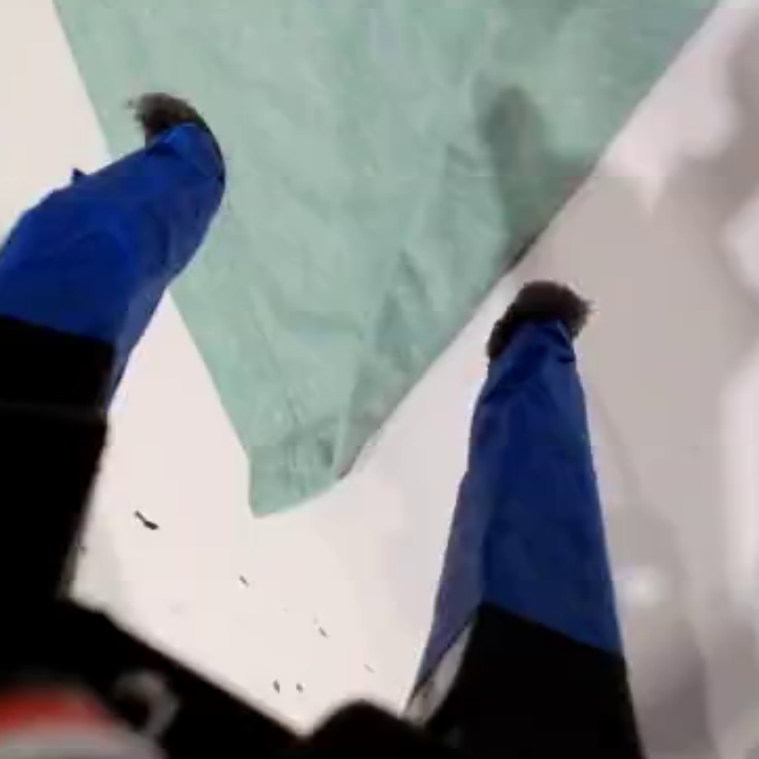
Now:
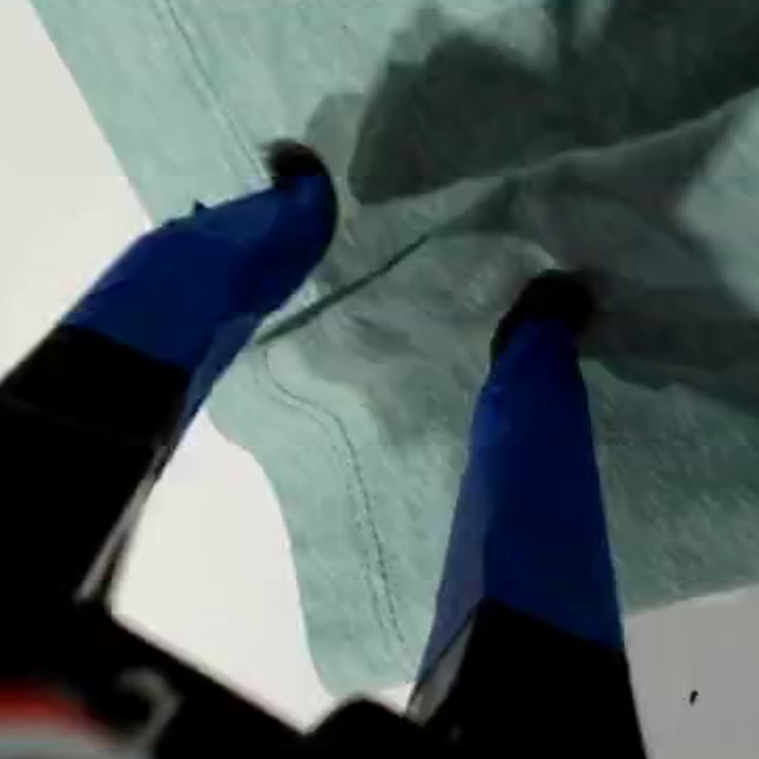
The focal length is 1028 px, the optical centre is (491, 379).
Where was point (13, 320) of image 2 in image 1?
[46, 146]
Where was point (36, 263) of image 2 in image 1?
[70, 105]
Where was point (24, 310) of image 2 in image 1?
[55, 138]
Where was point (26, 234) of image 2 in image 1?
[68, 88]
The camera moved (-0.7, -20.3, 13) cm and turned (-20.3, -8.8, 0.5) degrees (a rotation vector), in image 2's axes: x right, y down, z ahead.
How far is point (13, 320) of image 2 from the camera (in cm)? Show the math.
Same point in image 1: (46, 146)
Lens distortion: small
Without the rotation = (46, 146) rotated by (20.3, 8.8, -0.5) degrees = (167, -259)
Disparity in y = -259 - 320 = -579 px
Pixels from centre = -259 - 379 = -638 px
Depth = (focal length × move down - pixels from centre × move ahead) / disparity = (1028 × (-20.3) - (-638) × 13) / (-579) = (-20868.4 - (-8294)) / (-579) = -12574.4 / (-579) = 21.7 cm
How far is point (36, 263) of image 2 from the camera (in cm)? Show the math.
Same point in image 1: (70, 105)
Lens distortion: small
Without the rotation = (70, 105) rotated by (20.3, 8.8, -0.5) degrees = (186, -313)
Disparity in y = -313 - 263 = -576 px
Pixels from centre = -313 - 379 = -692 px
Depth = (focal length × move down - pixels from centre × move ahead) / disparity = (1028 × (-20.3) - (-692) × 13) / (-576) = (-20868.4 - (-8996)) / (-576) = -11872.4 / (-576) = 20.6 cm
